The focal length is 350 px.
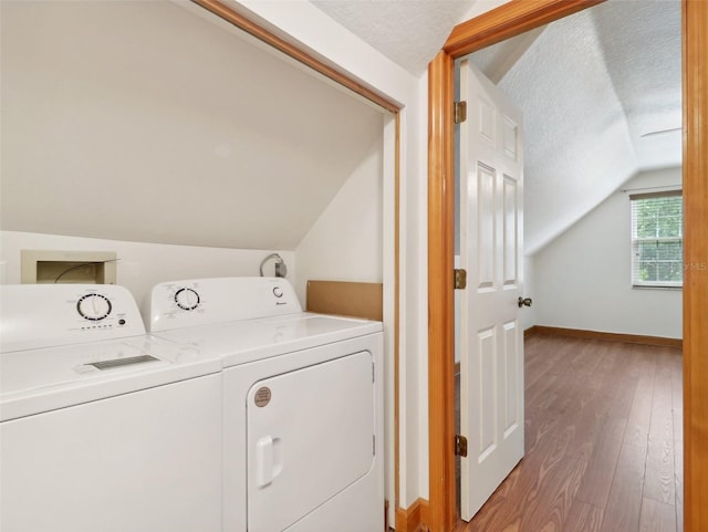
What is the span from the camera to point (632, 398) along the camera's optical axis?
2.90 metres

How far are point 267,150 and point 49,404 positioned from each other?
1.14 metres

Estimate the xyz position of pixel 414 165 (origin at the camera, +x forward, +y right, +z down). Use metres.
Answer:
(1.52, 0.26, -0.43)

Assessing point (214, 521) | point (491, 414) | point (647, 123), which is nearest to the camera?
point (214, 521)

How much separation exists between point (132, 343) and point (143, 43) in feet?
2.83

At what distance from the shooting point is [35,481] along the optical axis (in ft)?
2.04

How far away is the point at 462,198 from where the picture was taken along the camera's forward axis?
1.52 meters

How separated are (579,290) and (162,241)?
5.67 m

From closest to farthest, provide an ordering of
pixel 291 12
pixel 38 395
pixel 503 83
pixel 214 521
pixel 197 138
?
pixel 38 395, pixel 214 521, pixel 291 12, pixel 197 138, pixel 503 83

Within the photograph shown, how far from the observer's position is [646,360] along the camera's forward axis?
159 inches

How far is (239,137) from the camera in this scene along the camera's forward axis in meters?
1.38

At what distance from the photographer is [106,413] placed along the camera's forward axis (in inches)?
27.6

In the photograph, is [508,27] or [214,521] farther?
[508,27]

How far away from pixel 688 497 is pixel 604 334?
4.93 m

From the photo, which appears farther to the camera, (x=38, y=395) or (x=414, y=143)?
(x=414, y=143)

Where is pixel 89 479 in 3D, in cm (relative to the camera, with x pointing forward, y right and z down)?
(68, -51, 41)

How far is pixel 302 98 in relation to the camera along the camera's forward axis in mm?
1420

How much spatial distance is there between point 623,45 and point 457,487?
8.57 feet

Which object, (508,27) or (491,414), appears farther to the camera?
(491,414)

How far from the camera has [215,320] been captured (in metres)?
1.40

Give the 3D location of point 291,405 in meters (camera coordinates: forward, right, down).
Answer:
(1.04, -0.18, 0.41)

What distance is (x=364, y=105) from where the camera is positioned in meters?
1.60

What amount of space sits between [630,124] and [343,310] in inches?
134
